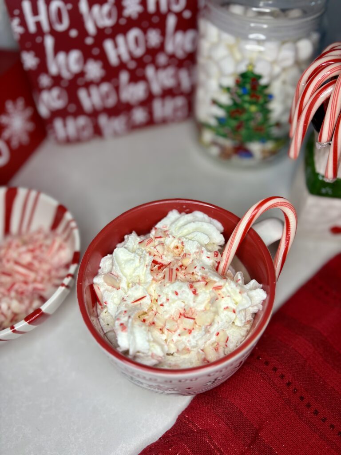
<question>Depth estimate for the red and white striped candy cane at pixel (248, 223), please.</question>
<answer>About 15.3 in</answer>
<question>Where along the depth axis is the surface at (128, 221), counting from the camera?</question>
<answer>About 16.4 in</answer>
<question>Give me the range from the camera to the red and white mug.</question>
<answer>About 15.3 in</answer>
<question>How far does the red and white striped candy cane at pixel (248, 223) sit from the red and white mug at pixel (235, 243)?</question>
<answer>About 0.6 in</answer>
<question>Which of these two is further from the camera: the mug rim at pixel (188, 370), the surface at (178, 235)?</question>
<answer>The surface at (178, 235)</answer>
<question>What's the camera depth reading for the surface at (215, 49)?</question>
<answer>About 18.3 in</answer>
